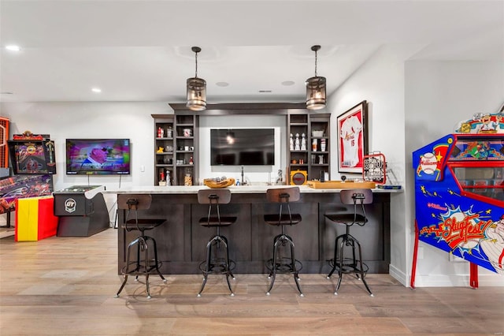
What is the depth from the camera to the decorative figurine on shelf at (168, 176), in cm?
487.9
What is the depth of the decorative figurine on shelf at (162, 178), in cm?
494.1
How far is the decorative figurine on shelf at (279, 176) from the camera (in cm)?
490.2
